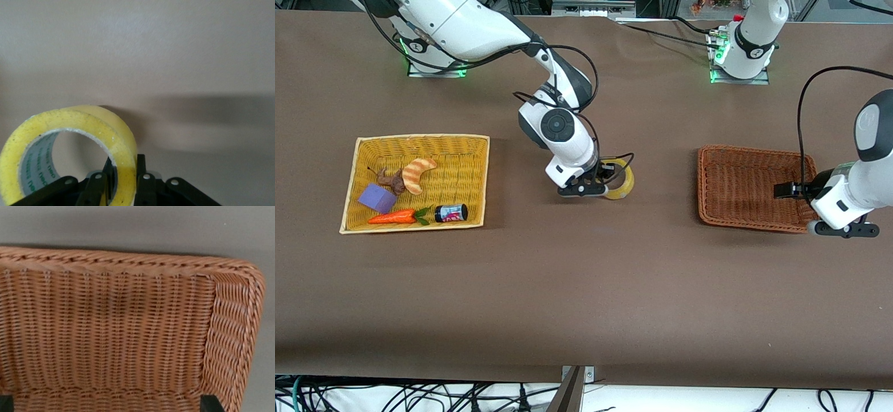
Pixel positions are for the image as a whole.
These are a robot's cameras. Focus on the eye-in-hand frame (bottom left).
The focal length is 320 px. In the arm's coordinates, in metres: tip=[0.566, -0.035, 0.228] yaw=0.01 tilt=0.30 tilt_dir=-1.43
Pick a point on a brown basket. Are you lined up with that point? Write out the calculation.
Brown basket: pixel (235, 328)
Where the gripper would land: (110, 263)
Offset right in the picture ≈ 0.143 m
Offset up in the picture ≈ -0.070 m
Picture right, in the arm's axes = (cos(yaw), sin(yaw)) = (cos(0.01), sin(0.01)) = (1.000, 0.010)
Picture up, in the arm's axes = (-sin(yaw), cos(yaw)) = (-0.010, 1.000)
Move = offset right × picture right + offset up × picture up = 0.143 × (1.000, 0.010) + (-0.070) × (-0.010, 1.000) = (0.144, -0.069) m
New position = tip + move = (0.566, -0.035) + (0.144, -0.069) = (0.710, -0.104) m
Distance to move = √(0.144² + (-0.069)²) = 0.160 m
Lined up (within 0.02 m)? 0.160 ≥ 0.02, so no
